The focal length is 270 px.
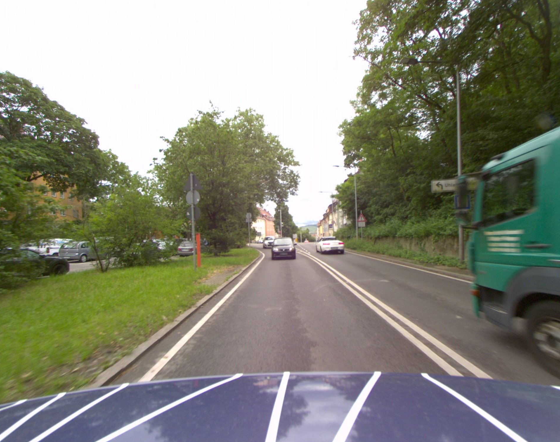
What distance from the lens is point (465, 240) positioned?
11.0 metres

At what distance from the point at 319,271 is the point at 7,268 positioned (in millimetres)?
10713

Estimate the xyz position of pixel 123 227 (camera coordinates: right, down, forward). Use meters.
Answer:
(-7.92, 0.37, 13.95)

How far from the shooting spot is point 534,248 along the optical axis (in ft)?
8.81

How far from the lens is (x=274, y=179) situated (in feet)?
108

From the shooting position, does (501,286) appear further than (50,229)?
No

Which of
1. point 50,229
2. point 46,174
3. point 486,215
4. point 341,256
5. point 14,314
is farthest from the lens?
point 46,174

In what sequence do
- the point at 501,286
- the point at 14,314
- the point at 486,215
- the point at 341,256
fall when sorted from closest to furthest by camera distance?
the point at 14,314
the point at 501,286
the point at 486,215
the point at 341,256

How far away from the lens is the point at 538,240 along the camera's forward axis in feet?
8.41

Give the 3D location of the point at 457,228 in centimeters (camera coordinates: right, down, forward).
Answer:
(798, 35, 1179)

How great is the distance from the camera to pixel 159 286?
26.4 ft

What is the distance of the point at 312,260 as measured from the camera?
16562 mm

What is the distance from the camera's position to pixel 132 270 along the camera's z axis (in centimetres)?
1149

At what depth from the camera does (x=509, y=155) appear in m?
10.5

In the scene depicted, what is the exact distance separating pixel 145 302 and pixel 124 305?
1.65 ft

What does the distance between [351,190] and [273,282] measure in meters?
22.1

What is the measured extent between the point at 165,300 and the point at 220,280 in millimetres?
3494

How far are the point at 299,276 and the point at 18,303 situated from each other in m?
8.16

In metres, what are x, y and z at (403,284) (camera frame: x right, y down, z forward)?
(3.87, 1.99, 8.15)

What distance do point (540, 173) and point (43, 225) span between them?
1299 cm

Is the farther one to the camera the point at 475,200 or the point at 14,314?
the point at 475,200

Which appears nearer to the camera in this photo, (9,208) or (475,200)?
(9,208)

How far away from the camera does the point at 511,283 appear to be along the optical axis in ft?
23.5
